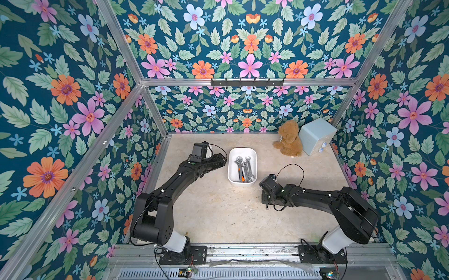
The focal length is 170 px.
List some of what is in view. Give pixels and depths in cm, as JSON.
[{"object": "large silver open-end wrench", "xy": [250, 177], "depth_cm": 98.6}, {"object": "orange-handled adjustable wrench", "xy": [238, 160], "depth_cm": 106.1}, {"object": "white plastic storage box", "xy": [233, 167], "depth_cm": 104.3}, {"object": "brown teddy bear", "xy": [290, 144], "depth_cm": 103.7}, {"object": "black hook rail", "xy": [239, 83], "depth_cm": 94.0}]
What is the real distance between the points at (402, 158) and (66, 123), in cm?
127.4
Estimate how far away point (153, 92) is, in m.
1.011
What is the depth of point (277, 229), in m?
0.827
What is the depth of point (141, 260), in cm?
74.2
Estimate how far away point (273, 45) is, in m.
0.822
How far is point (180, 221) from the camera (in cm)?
85.4
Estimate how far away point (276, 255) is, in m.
0.763
